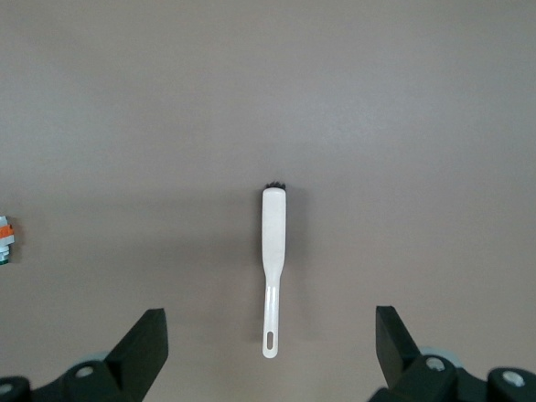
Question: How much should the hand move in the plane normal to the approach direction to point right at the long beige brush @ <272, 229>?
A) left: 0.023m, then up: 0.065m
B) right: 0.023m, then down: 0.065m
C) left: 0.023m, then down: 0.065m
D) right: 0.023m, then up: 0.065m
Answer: C

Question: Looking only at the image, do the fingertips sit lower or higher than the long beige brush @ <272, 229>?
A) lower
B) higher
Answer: A

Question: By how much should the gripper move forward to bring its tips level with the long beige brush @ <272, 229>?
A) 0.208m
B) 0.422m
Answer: B

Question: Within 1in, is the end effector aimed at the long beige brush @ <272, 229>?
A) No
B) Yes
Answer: A

